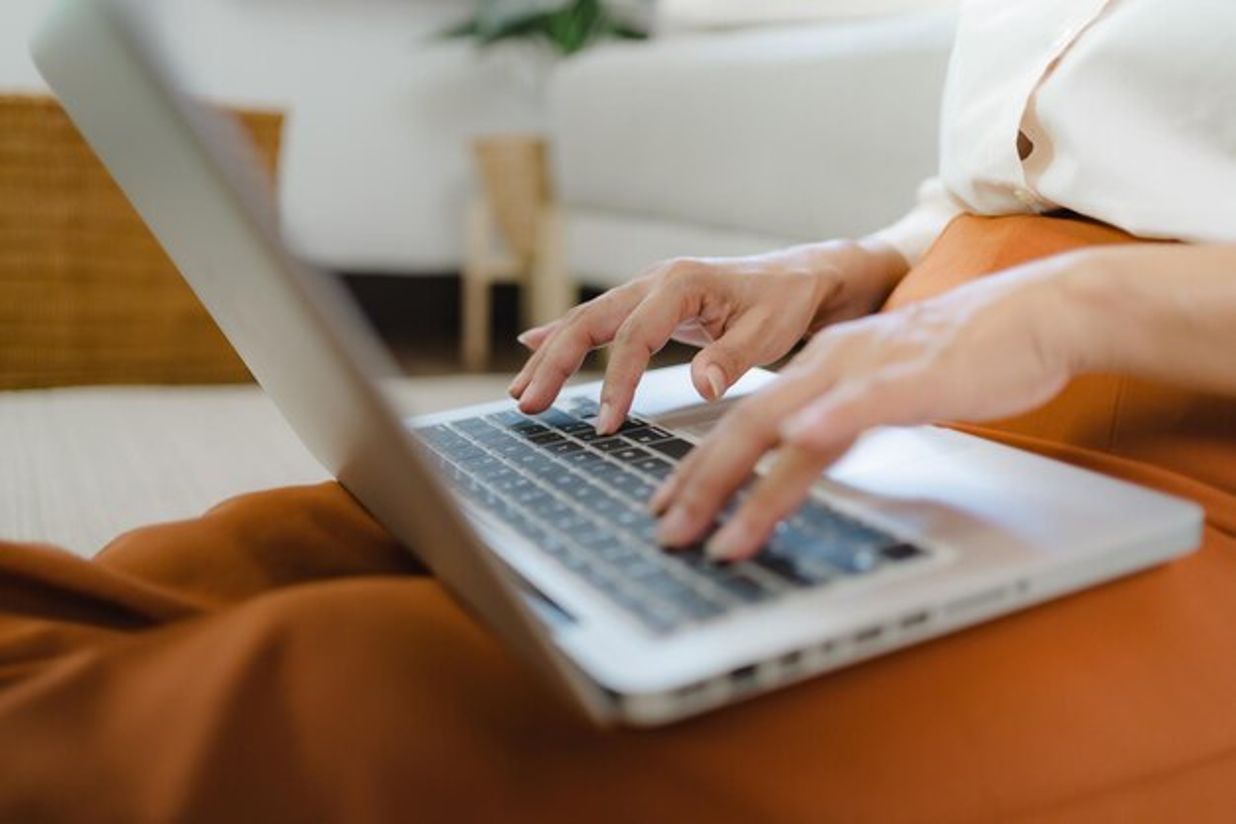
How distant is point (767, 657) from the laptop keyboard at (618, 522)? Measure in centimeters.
About 10.9 cm.
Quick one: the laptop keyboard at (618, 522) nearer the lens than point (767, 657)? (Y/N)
N.
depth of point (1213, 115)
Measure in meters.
About 0.782 m.
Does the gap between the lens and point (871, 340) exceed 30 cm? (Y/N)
Y.
